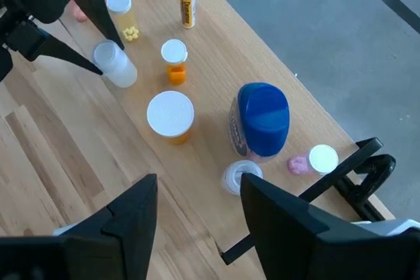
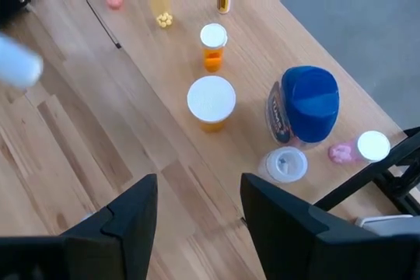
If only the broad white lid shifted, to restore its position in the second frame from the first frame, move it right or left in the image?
left
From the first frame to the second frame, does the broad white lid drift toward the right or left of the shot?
left
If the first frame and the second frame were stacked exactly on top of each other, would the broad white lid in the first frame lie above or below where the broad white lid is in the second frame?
below
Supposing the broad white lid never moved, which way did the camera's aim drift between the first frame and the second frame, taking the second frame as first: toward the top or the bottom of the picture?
the top
